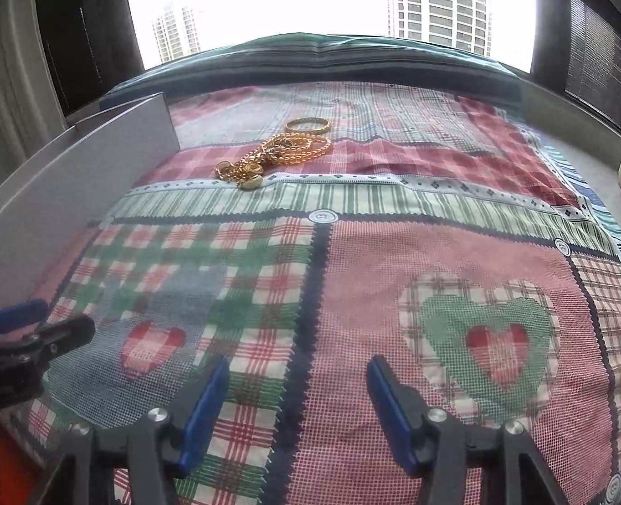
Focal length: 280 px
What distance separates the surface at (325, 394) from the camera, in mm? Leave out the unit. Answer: 126
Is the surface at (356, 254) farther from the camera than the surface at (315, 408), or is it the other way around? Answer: surface at (356, 254)
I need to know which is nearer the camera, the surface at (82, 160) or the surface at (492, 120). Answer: surface at (82, 160)
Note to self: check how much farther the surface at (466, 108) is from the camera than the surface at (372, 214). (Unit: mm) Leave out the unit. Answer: 229
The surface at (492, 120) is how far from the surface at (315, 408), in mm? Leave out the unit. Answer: 570
